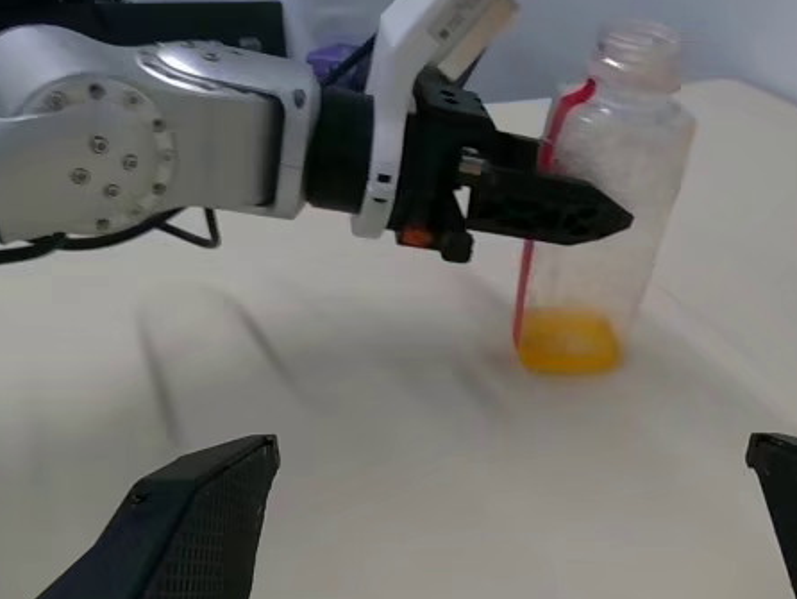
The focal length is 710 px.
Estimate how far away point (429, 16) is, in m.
0.247
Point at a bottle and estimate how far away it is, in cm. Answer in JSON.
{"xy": [620, 134], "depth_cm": 26.6}
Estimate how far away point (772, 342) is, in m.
0.381
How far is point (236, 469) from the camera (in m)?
0.087
